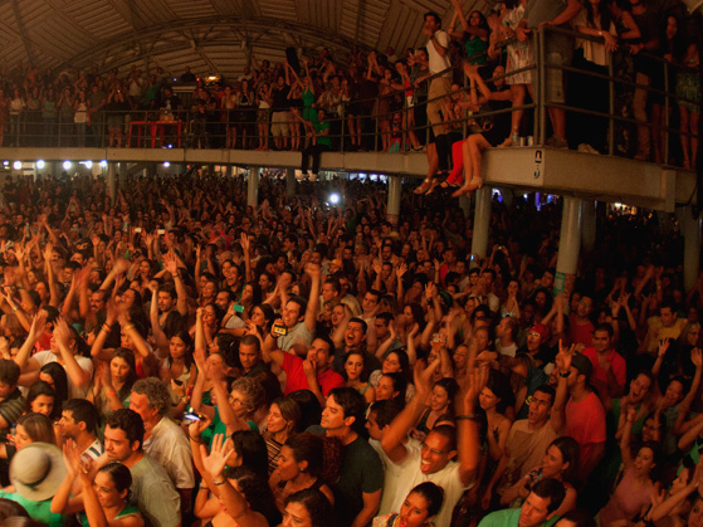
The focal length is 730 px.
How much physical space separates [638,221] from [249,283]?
10333mm

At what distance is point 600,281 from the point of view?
7.64 metres

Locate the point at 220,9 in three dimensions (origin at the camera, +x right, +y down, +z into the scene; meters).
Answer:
(-3.60, -6.98, 19.74)

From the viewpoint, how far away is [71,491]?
2845 mm

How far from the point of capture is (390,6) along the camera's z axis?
16178 mm

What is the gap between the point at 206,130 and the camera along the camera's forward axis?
50.1 feet

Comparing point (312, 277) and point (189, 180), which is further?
point (189, 180)

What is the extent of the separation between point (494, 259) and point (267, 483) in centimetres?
551

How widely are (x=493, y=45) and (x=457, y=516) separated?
416 cm

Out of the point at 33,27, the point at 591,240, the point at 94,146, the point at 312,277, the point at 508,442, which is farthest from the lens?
the point at 33,27

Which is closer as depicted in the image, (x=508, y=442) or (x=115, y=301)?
(x=508, y=442)

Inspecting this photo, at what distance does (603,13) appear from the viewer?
221 inches

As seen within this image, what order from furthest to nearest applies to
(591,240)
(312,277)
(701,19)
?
1. (591,240)
2. (701,19)
3. (312,277)

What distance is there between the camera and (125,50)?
2154 cm

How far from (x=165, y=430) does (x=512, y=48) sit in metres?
3.96

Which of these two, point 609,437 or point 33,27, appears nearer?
point 609,437

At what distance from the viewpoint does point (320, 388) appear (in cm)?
413

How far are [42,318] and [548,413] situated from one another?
3.02m

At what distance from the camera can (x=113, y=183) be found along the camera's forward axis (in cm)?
1729

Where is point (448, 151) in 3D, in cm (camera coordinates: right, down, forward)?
(79, -94, 623)

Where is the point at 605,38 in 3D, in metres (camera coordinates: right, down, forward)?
(1.78, -1.60, 5.42)

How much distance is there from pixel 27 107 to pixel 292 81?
731 cm

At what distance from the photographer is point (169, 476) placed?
311 cm
